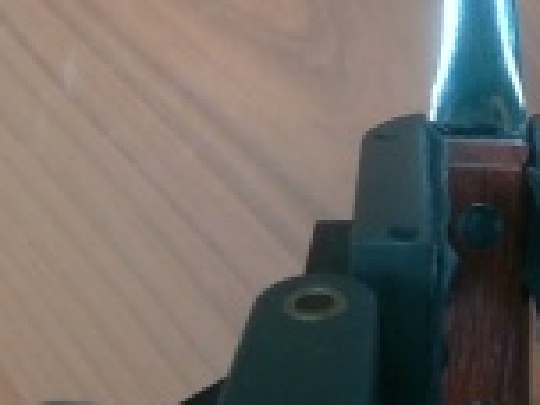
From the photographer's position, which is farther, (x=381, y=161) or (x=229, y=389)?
(x=381, y=161)

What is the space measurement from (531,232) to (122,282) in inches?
4.41

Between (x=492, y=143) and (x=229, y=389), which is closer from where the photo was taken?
(x=229, y=389)

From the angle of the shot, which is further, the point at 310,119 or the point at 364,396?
the point at 310,119

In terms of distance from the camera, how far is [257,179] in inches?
6.64

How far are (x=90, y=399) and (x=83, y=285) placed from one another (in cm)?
2.5

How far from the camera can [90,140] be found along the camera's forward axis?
0.183 meters

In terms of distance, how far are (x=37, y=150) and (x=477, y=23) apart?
0.123 meters

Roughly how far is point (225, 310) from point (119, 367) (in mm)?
28

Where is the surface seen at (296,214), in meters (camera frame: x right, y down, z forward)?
(0.006, 0.002, 0.166)

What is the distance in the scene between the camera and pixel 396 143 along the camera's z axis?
9.3cm

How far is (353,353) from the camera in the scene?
64 millimetres

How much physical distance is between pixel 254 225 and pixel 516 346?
3.48 inches

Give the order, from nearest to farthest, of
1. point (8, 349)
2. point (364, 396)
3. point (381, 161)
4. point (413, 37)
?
point (364, 396)
point (381, 161)
point (413, 37)
point (8, 349)

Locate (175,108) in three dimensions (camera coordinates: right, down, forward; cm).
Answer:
(-2.0, -2.1, 17.5)

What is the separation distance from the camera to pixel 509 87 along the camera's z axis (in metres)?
0.093

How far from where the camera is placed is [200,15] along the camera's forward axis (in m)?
0.173

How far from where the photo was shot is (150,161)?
0.582 ft

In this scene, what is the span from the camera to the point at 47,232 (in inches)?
7.33

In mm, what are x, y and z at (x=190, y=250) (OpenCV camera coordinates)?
(-16, 10, 174)

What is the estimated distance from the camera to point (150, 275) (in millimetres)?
178

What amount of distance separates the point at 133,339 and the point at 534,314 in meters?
0.111

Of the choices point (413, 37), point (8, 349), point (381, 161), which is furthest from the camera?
point (8, 349)
